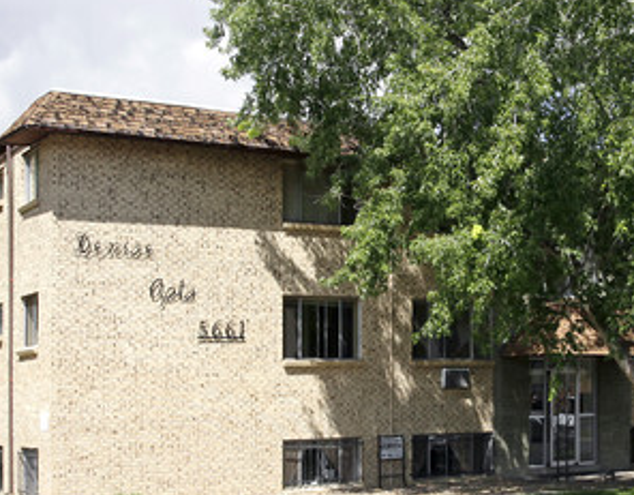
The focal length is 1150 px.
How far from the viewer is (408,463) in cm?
2447

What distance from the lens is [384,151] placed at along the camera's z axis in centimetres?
1948

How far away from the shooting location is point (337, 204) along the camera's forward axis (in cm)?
2394

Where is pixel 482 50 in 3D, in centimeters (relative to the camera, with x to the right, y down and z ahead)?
(267, -316, 1856)

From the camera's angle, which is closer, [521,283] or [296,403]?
[521,283]

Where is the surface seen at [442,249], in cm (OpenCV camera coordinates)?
(198, 3, 1809)

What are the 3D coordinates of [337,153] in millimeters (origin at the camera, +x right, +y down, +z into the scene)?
(399, -1796, 22186)

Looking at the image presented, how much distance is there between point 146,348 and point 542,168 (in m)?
8.51

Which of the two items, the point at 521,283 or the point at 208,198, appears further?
the point at 208,198

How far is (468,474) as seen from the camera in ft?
84.1

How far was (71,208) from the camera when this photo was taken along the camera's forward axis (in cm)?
2186

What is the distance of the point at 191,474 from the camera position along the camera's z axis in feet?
73.1

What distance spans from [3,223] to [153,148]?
461cm

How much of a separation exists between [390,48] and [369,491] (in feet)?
28.9

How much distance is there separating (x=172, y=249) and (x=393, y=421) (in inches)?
238

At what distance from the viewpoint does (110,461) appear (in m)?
21.6

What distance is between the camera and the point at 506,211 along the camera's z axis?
1780 cm

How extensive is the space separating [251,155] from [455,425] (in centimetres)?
748

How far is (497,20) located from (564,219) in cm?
339

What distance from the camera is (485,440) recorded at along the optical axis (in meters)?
25.8
